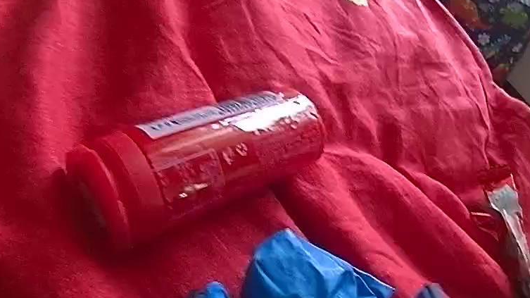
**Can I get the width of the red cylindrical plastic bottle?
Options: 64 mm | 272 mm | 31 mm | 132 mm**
31 mm

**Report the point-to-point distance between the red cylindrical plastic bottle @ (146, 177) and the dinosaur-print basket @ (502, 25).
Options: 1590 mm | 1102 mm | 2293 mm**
1102 mm

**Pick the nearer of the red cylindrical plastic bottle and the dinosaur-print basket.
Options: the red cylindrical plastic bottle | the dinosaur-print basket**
the red cylindrical plastic bottle

